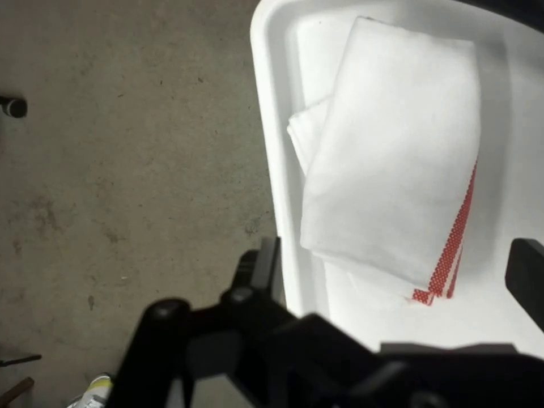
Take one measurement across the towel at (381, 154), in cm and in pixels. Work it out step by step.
Actual span ≈ 14.1 cm
Opposite edges: (357, 277), (406, 29)
Apparent span = √((406 − 357)² + (277 − 29)²) = 253 px
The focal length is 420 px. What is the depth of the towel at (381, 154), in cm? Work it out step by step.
Depth = focal length × actual span / apparent span = 420 × 14.1 / 253 = 23.4 cm
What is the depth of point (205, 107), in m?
1.160
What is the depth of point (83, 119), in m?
1.298
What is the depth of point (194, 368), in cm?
10.8
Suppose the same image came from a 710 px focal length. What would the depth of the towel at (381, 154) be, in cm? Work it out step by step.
Depth = focal length × actual span / apparent span = 710 × 14.1 / 253 = 39.6 cm
